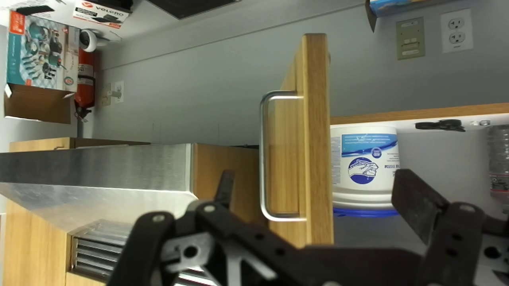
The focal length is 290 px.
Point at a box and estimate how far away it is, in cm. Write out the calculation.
Pixel: (43, 46)
Opposite edges: (38, 120), (45, 19)
Apparent size = √((45 - 38)² + (120 - 19)²) = 101 px
Actual size ≈ 42.6 cm
Depth = focal length · actual size / apparent size = 290 · 42.6 / 101 = 122.3 cm
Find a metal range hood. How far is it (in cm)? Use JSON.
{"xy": [82, 187], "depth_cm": 57.8}
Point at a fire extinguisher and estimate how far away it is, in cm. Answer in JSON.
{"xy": [85, 93], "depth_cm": 152.3}
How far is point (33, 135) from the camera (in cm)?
140.3
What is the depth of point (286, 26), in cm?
105.2
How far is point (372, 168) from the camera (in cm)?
60.8
